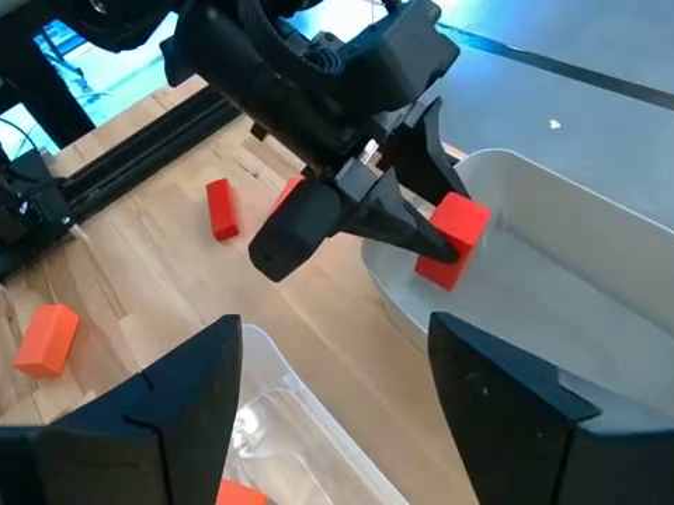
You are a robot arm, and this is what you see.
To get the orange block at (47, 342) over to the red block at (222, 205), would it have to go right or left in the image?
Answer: right
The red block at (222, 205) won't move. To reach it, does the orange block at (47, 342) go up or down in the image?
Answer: up
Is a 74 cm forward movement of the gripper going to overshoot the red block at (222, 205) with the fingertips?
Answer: yes
